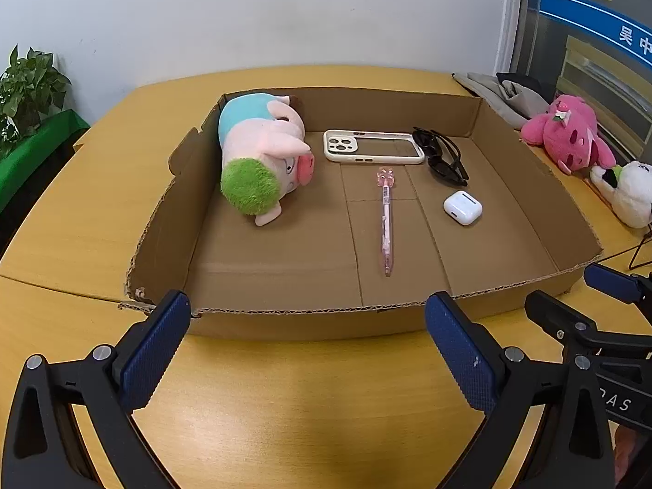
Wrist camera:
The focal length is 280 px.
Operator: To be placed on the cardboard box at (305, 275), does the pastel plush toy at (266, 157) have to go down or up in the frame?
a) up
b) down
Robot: b) down
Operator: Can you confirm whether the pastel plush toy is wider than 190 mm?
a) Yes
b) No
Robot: b) No
